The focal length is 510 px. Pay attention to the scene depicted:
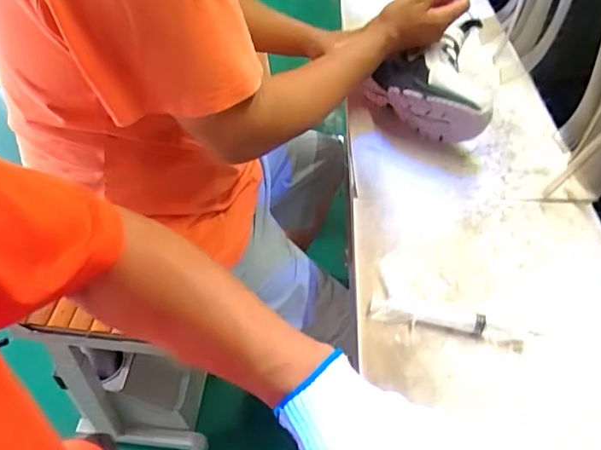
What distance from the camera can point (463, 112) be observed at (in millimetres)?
658

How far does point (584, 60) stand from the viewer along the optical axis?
0.85 m

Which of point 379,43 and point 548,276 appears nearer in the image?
point 548,276

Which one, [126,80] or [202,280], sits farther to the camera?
[126,80]

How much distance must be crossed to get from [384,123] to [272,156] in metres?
0.22

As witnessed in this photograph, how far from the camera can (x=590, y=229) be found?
0.62 metres

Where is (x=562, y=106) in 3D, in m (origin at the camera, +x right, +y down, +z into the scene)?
(0.461, -0.210, 0.925)

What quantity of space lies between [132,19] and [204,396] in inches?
36.88

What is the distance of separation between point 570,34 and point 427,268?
20.27 inches

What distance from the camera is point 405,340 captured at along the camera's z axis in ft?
1.72

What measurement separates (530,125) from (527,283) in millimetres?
320

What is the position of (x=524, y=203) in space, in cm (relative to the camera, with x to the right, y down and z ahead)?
(28.7, -2.8, 67.1)

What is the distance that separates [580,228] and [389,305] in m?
0.27

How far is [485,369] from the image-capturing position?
1.656 ft

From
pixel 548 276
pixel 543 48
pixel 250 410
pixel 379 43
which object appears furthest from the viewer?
pixel 250 410

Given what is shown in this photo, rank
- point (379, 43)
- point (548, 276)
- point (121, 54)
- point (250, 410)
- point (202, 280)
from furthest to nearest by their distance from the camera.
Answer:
point (250, 410) > point (379, 43) > point (548, 276) > point (121, 54) > point (202, 280)

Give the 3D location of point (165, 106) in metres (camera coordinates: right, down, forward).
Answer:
(-0.144, -0.126, 0.532)

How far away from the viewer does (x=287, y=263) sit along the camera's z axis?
84.8cm

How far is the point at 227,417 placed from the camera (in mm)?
1162

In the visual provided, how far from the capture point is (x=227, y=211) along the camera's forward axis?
775 mm

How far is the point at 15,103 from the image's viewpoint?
22.70 inches

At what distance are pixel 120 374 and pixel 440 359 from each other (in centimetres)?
74.0

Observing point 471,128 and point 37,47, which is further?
point 471,128
